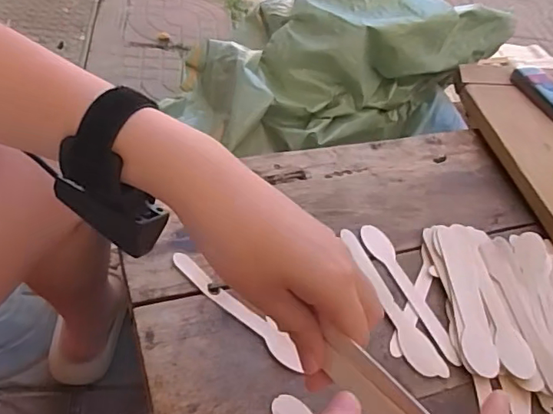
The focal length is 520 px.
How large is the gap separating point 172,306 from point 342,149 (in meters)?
0.29

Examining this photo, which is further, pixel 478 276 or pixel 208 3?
pixel 208 3

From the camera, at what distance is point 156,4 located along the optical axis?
1589 millimetres

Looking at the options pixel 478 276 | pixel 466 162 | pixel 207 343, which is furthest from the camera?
pixel 466 162

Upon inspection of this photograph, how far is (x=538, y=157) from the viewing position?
627mm

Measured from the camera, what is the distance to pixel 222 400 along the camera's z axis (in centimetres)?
38.4

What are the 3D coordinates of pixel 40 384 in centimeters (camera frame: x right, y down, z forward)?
(-35.0, 26.3, 75.2)

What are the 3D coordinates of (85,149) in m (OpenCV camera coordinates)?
(-0.103, -0.031, 0.276)

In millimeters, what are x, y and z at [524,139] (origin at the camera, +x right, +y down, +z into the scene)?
(305, -84, 646)

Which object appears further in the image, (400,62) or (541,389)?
(400,62)

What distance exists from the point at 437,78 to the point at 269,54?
0.29 m

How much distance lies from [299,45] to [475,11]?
26.0 centimetres

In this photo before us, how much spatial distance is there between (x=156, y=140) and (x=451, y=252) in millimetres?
351

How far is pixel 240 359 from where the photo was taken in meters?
0.41

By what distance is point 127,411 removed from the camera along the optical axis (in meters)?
0.76

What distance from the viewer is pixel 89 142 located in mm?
277

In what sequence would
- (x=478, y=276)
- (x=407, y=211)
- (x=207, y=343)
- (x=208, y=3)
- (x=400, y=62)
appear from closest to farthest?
(x=207, y=343)
(x=478, y=276)
(x=407, y=211)
(x=400, y=62)
(x=208, y=3)

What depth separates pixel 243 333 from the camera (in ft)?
1.40

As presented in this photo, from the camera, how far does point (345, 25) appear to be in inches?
26.36

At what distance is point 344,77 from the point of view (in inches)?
27.47

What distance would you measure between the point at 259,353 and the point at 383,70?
0.49m

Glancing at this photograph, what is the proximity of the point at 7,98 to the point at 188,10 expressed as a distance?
4.562ft
